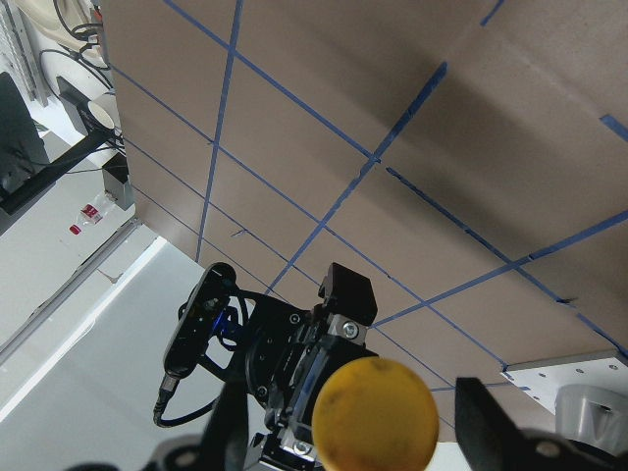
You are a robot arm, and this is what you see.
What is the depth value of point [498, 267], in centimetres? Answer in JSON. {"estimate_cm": 64.7}
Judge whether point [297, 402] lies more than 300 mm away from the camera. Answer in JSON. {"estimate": false}
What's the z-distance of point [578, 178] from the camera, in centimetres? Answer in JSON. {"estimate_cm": 46.7}
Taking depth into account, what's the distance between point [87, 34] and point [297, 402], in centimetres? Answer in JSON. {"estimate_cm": 90.0}
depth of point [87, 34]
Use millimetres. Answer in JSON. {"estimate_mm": 867}
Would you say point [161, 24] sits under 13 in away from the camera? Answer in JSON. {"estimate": false}
